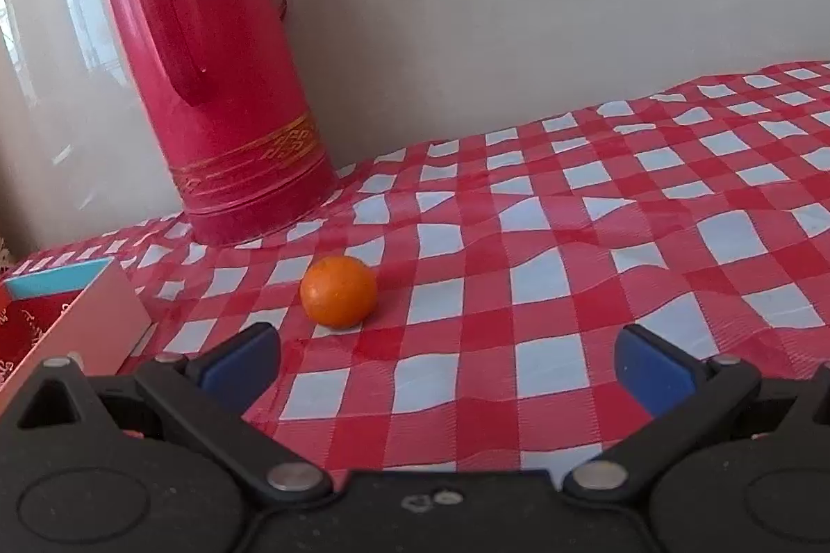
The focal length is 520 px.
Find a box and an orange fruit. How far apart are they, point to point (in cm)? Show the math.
Box: at (85, 312), depth ≈ 26.0 cm
Orange fruit: at (340, 285), depth ≈ 26.1 cm
Gap across the image ≈ 17.3 cm
Depth gap = 26.1 - 26.0 = 0.1 cm
Straight-line distance = sqrt(gap across the image^2 + depth gap^2) = sqrt(17.3^2 + 0.1^2) = 17.3 cm
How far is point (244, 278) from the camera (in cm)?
35.4
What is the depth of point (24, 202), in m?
0.59
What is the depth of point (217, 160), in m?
0.39
